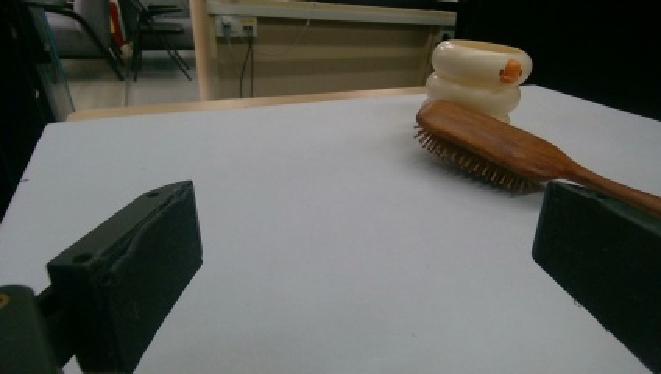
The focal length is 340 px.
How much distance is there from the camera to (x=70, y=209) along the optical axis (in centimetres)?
22.6

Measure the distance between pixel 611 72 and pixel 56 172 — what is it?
130.7cm

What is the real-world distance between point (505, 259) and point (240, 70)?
1521mm

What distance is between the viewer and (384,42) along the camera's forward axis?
172.9 centimetres

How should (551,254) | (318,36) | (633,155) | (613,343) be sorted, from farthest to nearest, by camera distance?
(318,36), (633,155), (613,343), (551,254)

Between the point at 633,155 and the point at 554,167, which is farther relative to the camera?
the point at 633,155

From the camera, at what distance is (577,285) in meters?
0.087

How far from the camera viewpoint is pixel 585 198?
84 mm

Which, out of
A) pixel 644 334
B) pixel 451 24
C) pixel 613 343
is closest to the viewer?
pixel 644 334

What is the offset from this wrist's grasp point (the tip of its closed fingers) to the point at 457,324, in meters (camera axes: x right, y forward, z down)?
(0.055, 0.061, 0.069)

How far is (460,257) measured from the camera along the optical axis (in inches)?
8.55

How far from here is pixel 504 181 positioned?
0.967 ft

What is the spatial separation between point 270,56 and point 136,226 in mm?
1618

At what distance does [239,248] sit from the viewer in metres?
0.208

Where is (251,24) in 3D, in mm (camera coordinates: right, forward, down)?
(-339, 1448, -701)

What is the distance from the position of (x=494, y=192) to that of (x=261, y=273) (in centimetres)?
21.4

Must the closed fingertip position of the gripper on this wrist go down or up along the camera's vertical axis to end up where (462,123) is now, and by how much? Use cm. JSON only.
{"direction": "up", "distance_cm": 5.8}

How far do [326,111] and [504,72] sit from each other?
209 millimetres

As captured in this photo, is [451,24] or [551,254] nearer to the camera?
[551,254]

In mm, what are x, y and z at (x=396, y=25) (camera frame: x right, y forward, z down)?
(335, 1708, -819)

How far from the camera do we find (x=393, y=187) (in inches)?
11.31

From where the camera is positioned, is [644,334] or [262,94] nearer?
[644,334]

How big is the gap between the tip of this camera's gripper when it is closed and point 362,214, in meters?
0.140

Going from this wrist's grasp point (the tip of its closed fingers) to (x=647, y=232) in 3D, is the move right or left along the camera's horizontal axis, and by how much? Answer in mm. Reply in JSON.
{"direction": "right", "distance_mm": 57}

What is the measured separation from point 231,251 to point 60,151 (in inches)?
8.24

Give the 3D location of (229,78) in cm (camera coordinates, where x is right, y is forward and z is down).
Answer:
(-45.5, 152.6, -49.1)

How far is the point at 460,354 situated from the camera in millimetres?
158
